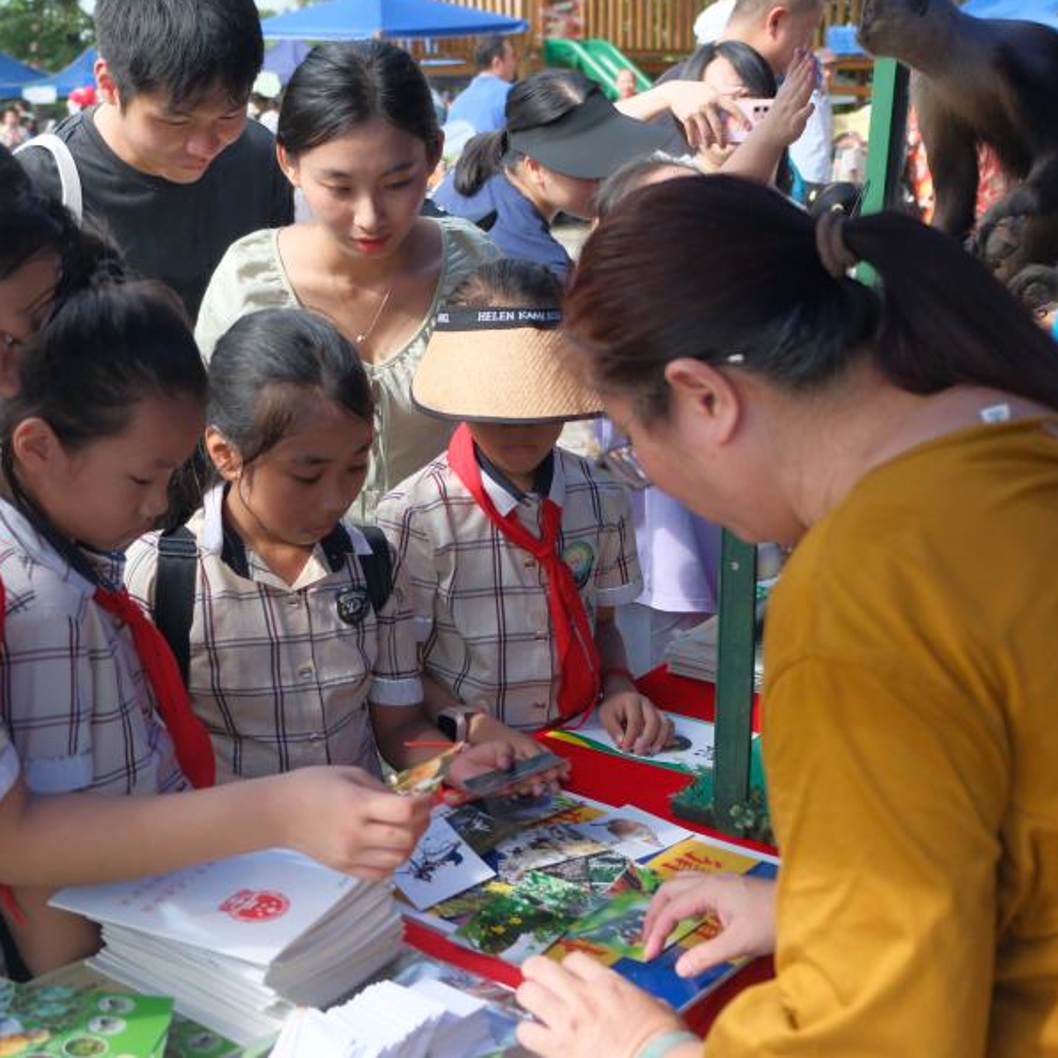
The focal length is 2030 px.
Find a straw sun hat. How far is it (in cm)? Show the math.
Position in the image: (498, 369)
Edge pixels: (422, 358), (603, 403)
Apparent size = sqrt((603 - 422)^2 + (403 - 358)^2) = 187 px
Actual size: about 24.0 cm
Depth = focal length * actual size / apparent size = 2030 * 24.0 / 187 = 260.5 cm
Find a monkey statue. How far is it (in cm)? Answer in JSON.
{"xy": [1025, 132], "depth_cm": 233.9}
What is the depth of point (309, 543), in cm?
247.3
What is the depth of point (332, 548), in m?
2.501
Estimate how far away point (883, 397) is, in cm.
180.5
